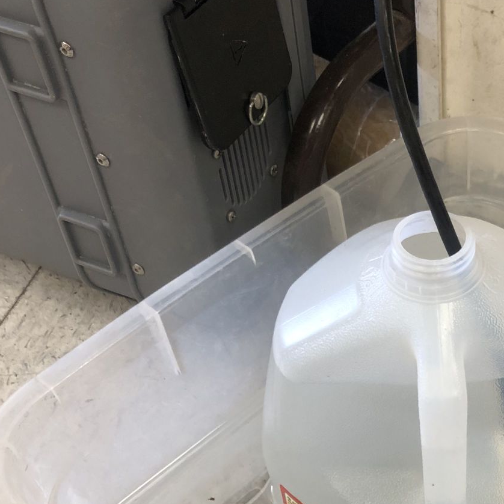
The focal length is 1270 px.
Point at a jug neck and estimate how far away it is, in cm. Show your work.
Pixel: (433, 263)
Edge pixels: (387, 249), (480, 275)
Span in pixels = sqrt((480 - 387)**2 + (275 - 249)**2) = 97 px
True span ~ 5.1 cm
Distance = focal length * true span / span in pixels = 1270 * 5.1 / 97 = 66.8 cm
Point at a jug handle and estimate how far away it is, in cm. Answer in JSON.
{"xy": [443, 423], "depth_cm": 66.2}
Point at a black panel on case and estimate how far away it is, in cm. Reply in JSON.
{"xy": [230, 43], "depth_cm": 77.3}
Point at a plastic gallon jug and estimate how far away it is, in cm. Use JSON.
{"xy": [436, 420], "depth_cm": 66.2}
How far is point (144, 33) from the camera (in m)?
0.723
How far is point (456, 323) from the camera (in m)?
0.670
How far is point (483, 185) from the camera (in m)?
0.885
